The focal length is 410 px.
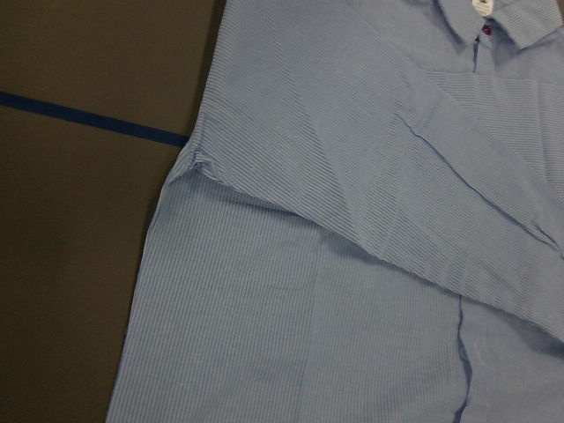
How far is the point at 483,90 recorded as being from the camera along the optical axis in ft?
1.33

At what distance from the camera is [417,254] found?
351 millimetres

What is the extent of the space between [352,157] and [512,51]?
23.5 centimetres

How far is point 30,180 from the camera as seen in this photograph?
275 mm

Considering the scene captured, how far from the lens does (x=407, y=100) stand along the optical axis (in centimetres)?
37.6

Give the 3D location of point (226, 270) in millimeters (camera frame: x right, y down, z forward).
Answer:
(-41, 42, 301)

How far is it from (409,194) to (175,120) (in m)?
0.20

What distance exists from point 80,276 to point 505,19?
0.47m

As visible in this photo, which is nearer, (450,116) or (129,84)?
(129,84)

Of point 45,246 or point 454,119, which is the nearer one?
point 45,246

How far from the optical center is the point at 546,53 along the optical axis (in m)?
0.45

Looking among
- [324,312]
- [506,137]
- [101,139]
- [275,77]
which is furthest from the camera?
[506,137]

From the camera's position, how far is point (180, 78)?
0.32 meters

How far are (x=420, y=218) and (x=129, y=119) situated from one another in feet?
0.82

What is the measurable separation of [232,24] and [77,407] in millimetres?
304

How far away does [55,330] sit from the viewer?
26.4 cm

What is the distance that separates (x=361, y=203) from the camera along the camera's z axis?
0.34 metres

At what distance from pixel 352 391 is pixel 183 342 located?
0.439 ft

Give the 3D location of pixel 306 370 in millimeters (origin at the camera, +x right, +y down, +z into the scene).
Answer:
(18, 117, 306)

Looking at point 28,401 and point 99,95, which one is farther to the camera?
point 99,95

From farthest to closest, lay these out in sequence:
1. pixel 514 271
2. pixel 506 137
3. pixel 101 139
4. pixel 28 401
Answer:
pixel 506 137 > pixel 514 271 > pixel 101 139 > pixel 28 401

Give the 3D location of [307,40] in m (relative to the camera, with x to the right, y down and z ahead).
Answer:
(0.022, -0.152, 0.358)

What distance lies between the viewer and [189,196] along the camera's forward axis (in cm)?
30.3
